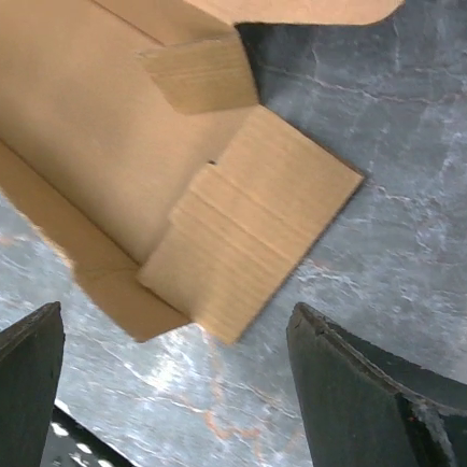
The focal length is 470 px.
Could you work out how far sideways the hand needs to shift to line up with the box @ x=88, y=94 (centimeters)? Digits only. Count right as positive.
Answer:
-4.4
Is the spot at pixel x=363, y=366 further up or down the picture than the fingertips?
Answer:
down
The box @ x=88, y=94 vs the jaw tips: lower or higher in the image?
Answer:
higher
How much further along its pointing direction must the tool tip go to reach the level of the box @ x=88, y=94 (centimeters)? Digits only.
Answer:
12.9
